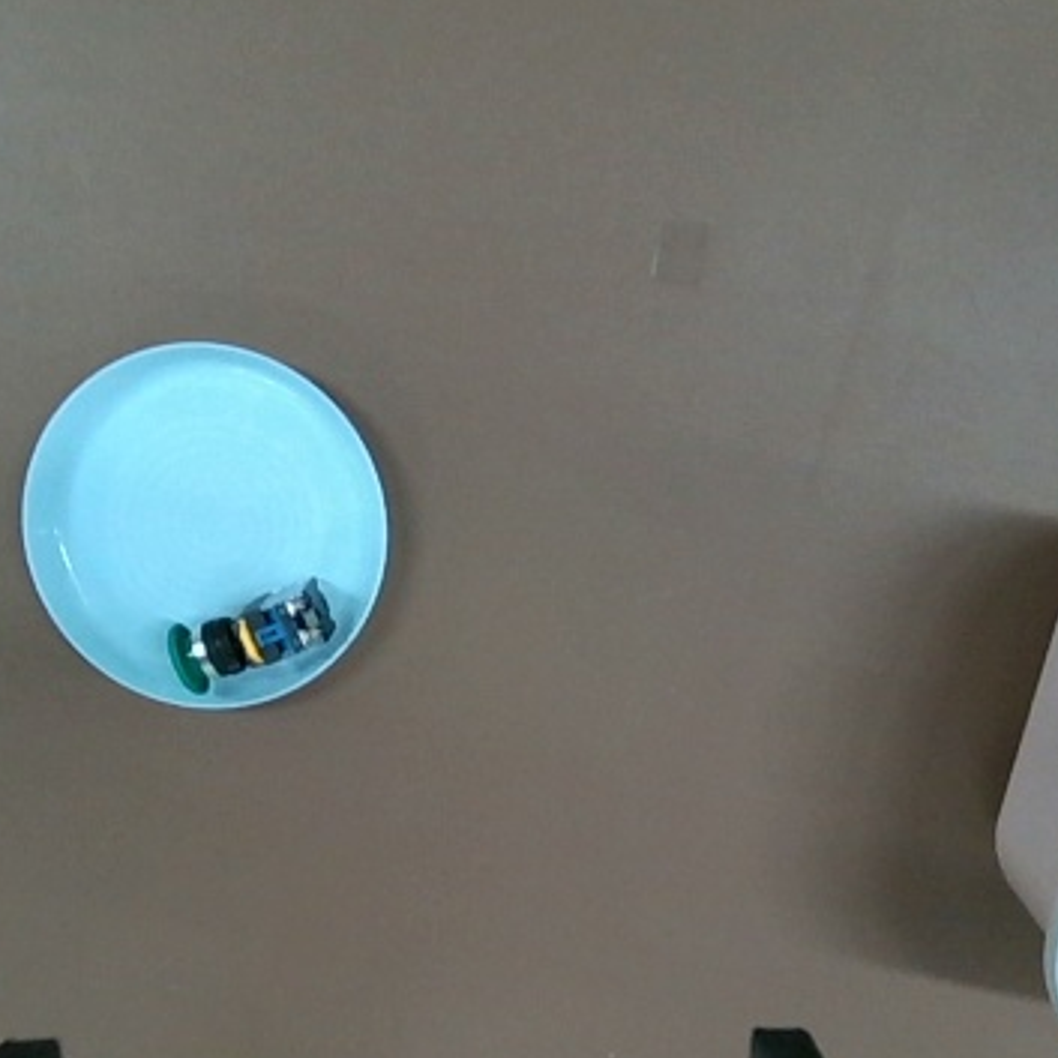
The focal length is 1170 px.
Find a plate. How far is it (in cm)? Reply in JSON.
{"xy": [202, 484], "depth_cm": 59.2}
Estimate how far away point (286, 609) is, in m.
0.571
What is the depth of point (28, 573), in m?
0.608
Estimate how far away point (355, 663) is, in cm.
61.1
